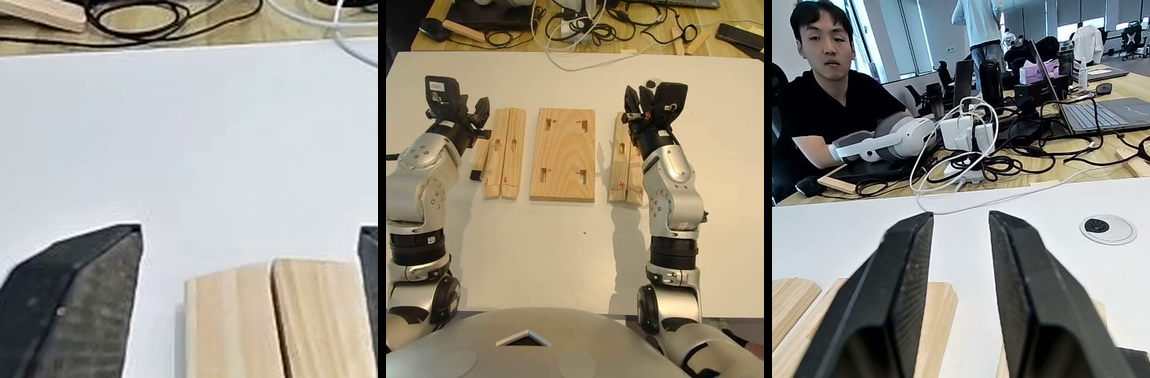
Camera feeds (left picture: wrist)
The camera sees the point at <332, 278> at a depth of 0.225 m.
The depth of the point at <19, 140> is 0.353 m.
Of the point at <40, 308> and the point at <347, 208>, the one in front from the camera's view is the point at <40, 308>.
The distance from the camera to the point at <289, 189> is 0.301 m.
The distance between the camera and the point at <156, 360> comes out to 0.227 m.
